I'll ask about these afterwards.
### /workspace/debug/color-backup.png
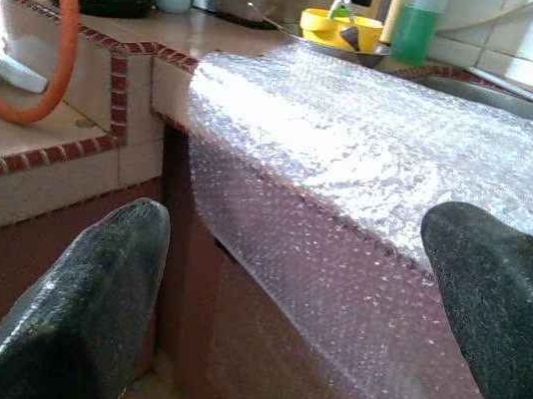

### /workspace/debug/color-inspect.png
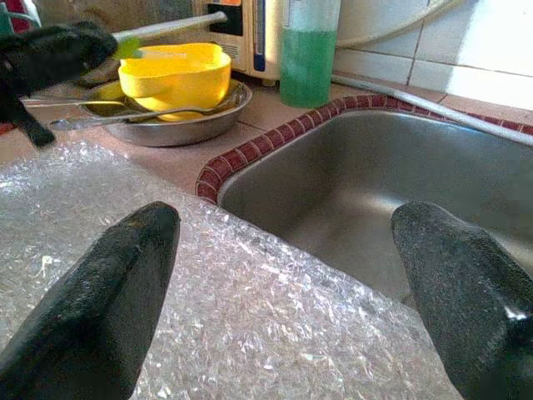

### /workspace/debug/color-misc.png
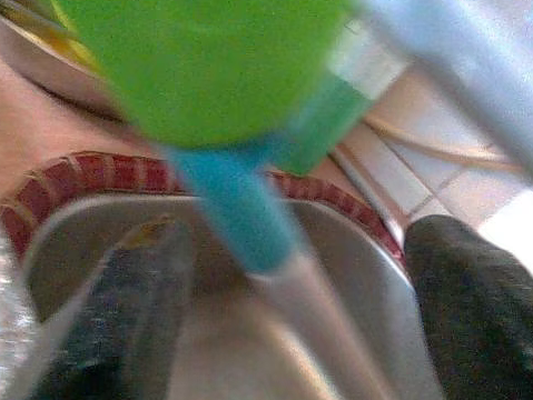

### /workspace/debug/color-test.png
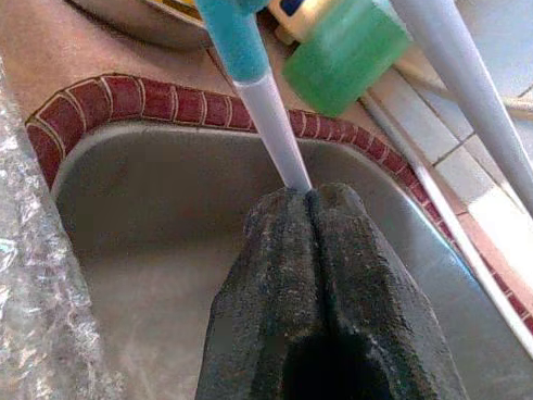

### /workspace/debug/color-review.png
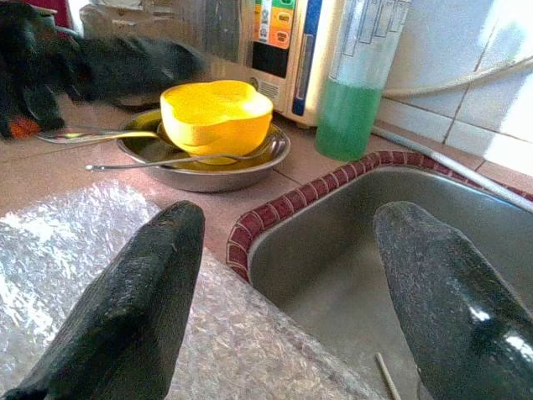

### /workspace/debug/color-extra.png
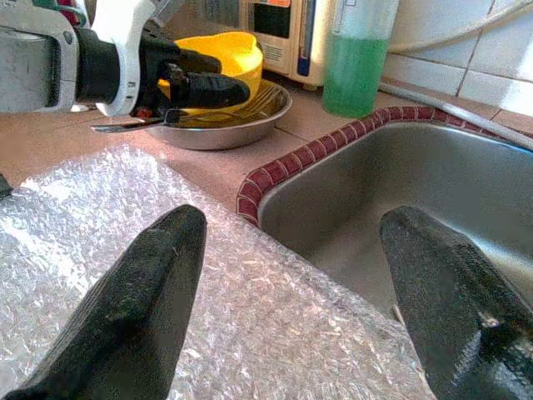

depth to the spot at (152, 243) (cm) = 7.4
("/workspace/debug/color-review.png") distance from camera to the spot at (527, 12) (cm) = 37.5
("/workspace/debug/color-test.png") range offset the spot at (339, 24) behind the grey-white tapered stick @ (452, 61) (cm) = 22.8
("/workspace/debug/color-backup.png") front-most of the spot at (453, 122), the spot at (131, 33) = spot at (453, 122)
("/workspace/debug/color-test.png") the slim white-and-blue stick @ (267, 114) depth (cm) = 7.6
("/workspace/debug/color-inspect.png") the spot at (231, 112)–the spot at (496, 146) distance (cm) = 29.7
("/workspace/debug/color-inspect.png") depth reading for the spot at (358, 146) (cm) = 44.1
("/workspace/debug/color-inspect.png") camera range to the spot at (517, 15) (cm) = 38.4
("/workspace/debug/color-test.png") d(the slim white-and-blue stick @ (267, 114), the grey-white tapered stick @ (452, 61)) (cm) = 3.1
